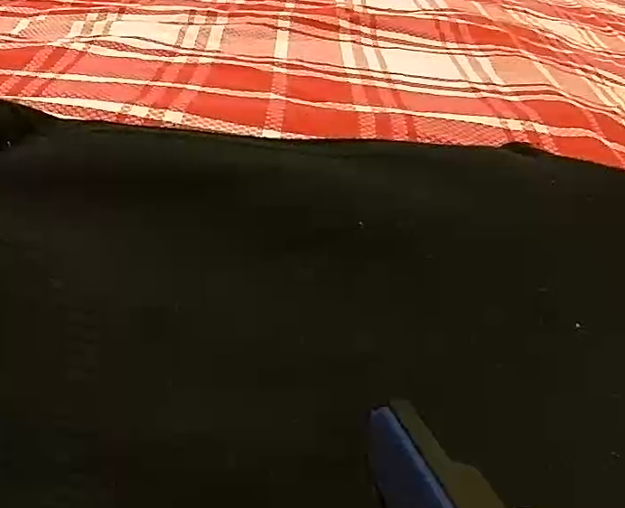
**Question:** depth of the black pants @ (262, 336)
No need to be exact.
**Answer:** 12 cm

**Question:** Roughly how far is the bed @ (352, 39) from the black pants @ (262, 336) in the actual scene? No need to be exact.
**Answer:** 26 cm

**Question:** What's the distance from my viewpoint to the bed @ (352, 39)? No need to be exact.
**Answer:** 33 cm

**Question:** is the surface at (578, 91) closer than 20 cm to the camera
Write 1 for yes and 0 for no.
**Answer:** 0

**Question:** Has the surface at (348, 473) got more than 18 cm of space between it and the camera? Write 1 for yes and 0 for no.
**Answer:** 0

**Question:** distance from camera to the surface at (533, 438)? No need to be exact.
**Answer:** 11 cm

